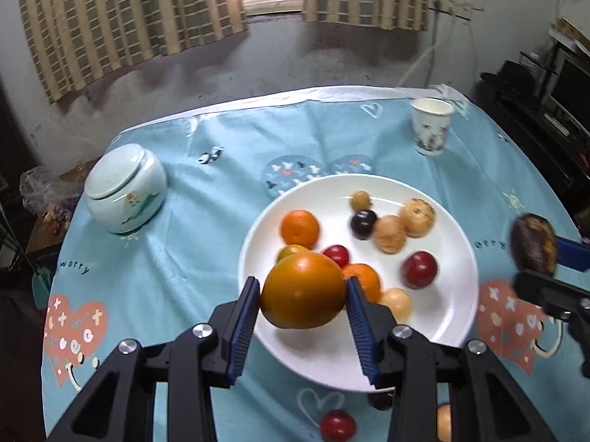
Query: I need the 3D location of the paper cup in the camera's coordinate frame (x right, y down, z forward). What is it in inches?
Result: (7.8, -6.0, 12.9)
